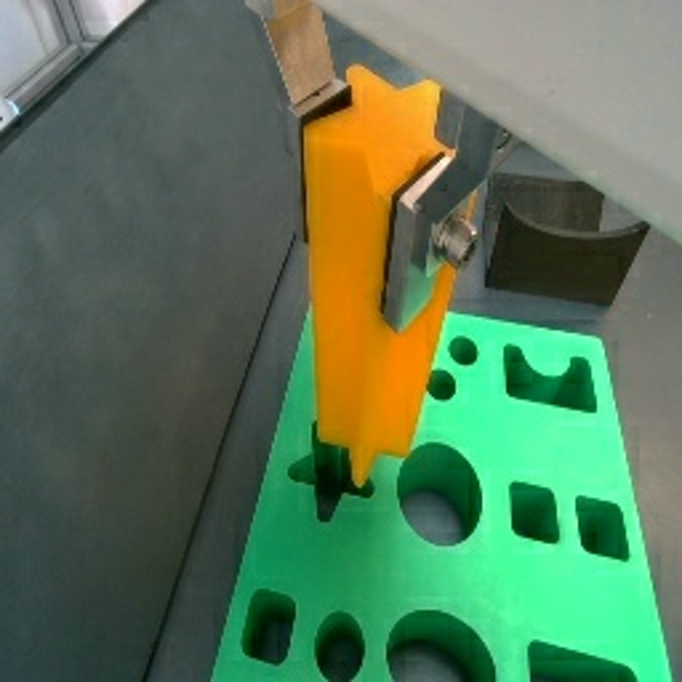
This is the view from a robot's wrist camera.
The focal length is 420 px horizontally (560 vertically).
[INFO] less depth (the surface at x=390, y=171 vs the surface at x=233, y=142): the surface at x=390, y=171
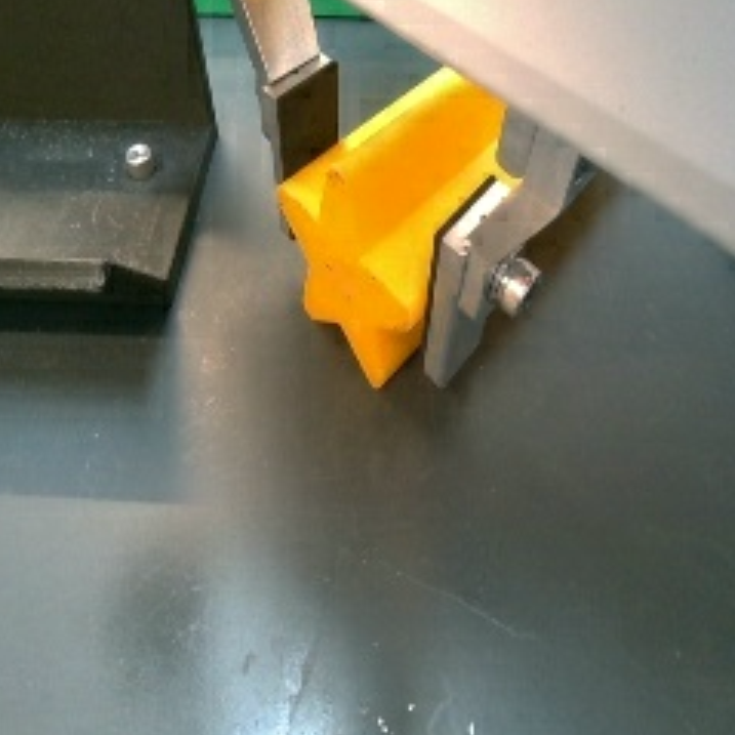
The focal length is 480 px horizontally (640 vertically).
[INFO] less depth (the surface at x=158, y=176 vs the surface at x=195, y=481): the surface at x=195, y=481
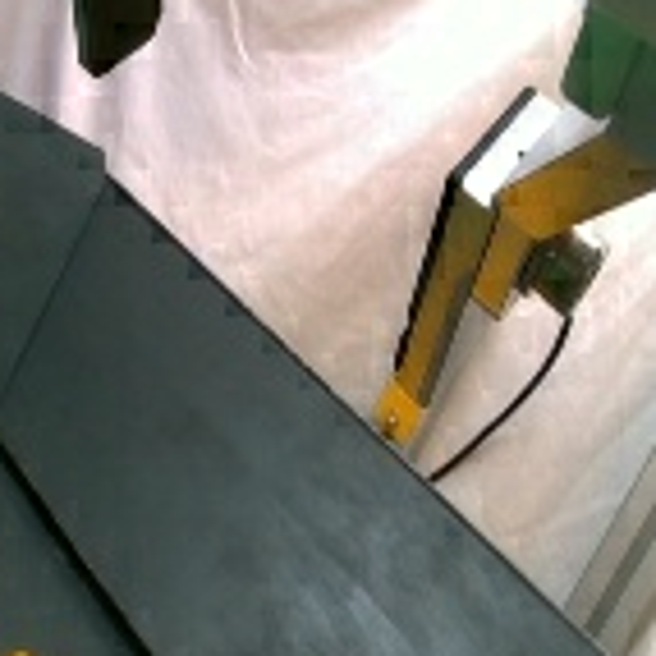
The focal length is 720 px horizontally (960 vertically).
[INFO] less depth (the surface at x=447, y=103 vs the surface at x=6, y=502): the surface at x=6, y=502
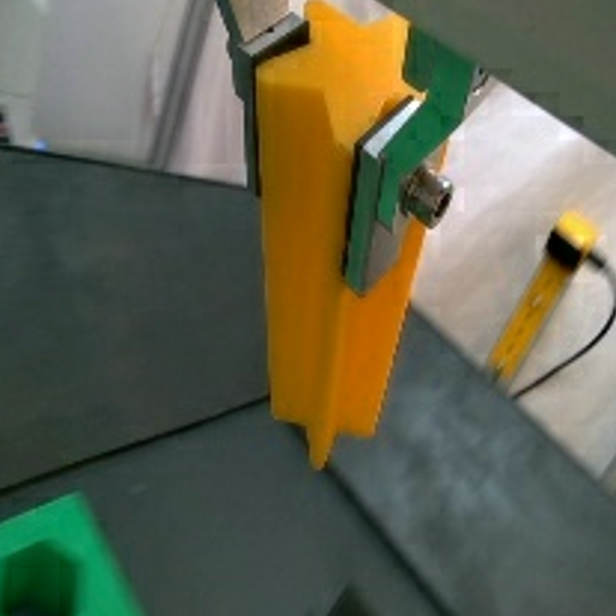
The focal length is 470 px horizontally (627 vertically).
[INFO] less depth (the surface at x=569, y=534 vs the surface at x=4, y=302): the surface at x=4, y=302
